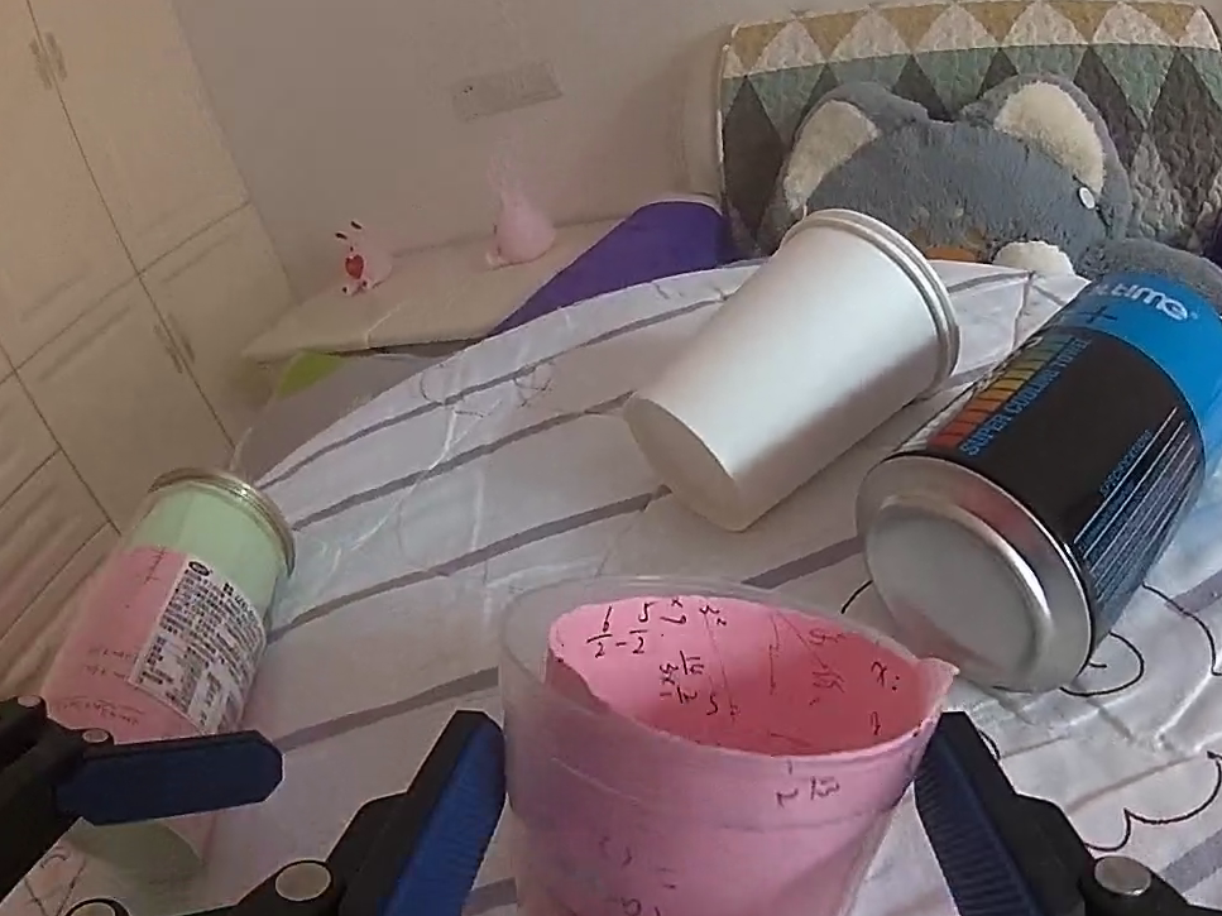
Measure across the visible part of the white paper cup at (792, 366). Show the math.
Physical size ≈ 6.1 cm
Edges: (736, 290), (850, 445)
Size in the image = sqrt((850 - 736)^2 + (445 - 290)^2) = 192 px
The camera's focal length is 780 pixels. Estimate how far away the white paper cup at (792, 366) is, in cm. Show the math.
Depth = focal length * physical size / size in the image = 780 * 6.1 / 192 = 24.8 cm
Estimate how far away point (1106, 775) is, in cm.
15.0
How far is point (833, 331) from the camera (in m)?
0.226
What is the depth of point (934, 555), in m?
0.161
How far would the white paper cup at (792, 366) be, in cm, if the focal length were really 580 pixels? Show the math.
Depth = focal length * physical size / size in the image = 580 * 6.1 / 192 = 18.4 cm
